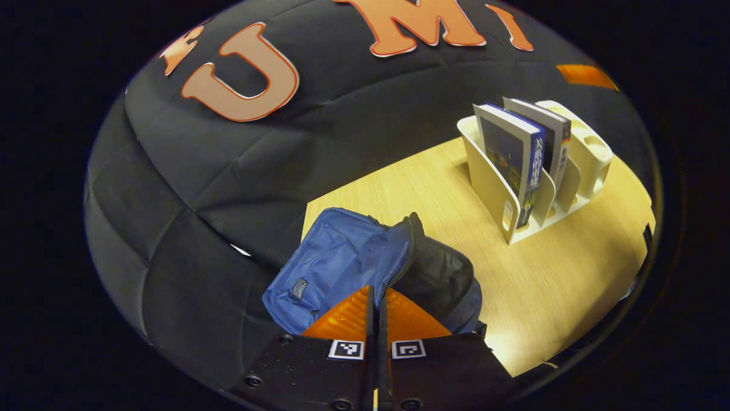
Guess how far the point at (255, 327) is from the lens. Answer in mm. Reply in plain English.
The point at (255, 327) is at a depth of 522 mm.
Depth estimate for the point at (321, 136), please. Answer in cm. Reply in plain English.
Along the camera's viewing axis, the point at (321, 136) is 53.5 cm out.
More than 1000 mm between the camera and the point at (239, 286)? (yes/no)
no
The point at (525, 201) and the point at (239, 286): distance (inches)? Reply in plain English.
The distance from the point at (525, 201) to the point at (239, 286) is 37.0 in.
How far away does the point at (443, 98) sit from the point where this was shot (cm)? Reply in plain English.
The point at (443, 98) has a depth from the camera of 46.2 cm.
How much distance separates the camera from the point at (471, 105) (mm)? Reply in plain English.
The point at (471, 105) sits 479 mm from the camera.
